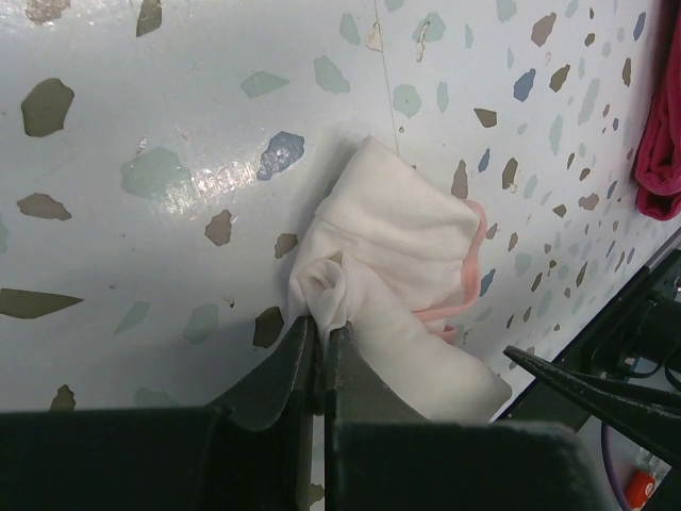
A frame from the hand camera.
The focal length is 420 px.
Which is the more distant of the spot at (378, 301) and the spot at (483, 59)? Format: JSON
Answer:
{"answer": "spot at (483, 59)"}
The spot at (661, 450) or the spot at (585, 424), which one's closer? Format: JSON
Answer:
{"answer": "spot at (661, 450)"}
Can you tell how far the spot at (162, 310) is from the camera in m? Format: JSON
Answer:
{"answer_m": 0.124}
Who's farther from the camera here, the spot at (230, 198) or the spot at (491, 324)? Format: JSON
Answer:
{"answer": "spot at (491, 324)"}
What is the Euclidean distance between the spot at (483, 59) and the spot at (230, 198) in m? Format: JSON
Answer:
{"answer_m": 0.125}
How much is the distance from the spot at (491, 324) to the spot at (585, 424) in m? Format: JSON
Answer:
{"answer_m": 0.265}
